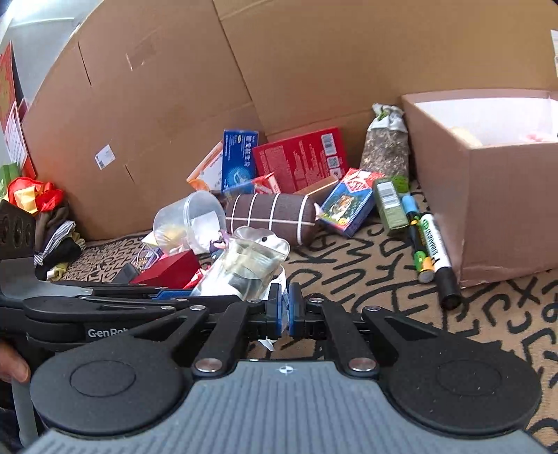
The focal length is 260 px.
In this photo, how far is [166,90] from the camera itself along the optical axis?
15.83 inches

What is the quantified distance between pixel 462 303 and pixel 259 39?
0.425 metres

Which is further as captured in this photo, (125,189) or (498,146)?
(125,189)

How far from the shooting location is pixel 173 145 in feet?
1.509

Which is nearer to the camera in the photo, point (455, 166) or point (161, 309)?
point (161, 309)

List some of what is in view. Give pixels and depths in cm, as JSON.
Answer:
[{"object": "pink cardboard box", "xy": [488, 196], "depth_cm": 12.9}, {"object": "patterned mat", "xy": [366, 279], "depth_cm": 23.2}]

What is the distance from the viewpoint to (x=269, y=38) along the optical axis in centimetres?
32.4

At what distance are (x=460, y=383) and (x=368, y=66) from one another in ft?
1.290

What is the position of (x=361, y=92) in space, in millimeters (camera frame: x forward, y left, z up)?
(342, -112, 200)

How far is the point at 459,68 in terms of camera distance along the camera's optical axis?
0.898 feet

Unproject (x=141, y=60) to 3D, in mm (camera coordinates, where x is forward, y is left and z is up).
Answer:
(370, 280, 320)

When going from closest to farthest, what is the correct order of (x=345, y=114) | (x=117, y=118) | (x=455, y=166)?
(x=455, y=166), (x=345, y=114), (x=117, y=118)

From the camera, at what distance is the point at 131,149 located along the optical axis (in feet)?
1.582

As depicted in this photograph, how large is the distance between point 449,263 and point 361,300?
0.084 metres

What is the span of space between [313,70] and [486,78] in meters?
0.281

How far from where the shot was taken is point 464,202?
14.3 cm

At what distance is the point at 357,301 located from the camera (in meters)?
0.214

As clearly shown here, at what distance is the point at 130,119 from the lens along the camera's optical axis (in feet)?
1.458
